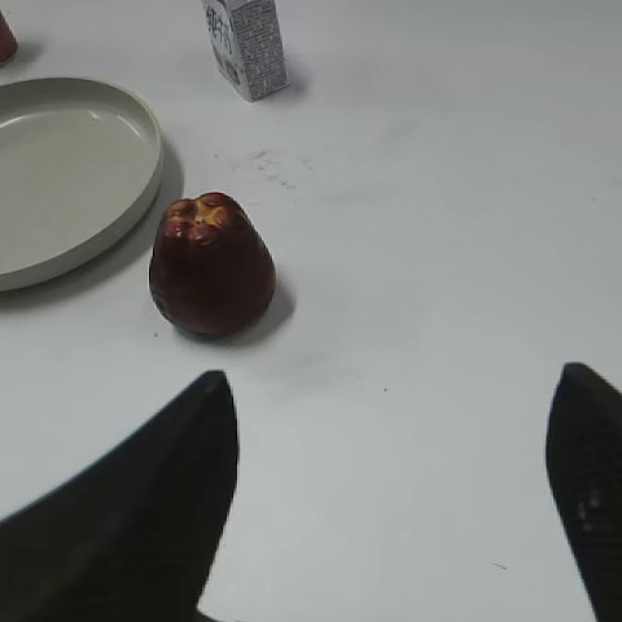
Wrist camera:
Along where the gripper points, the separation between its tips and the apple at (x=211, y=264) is 22.2 centimetres.
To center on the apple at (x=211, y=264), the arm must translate left.
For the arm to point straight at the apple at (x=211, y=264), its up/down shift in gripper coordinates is 5.8 centimetres down.
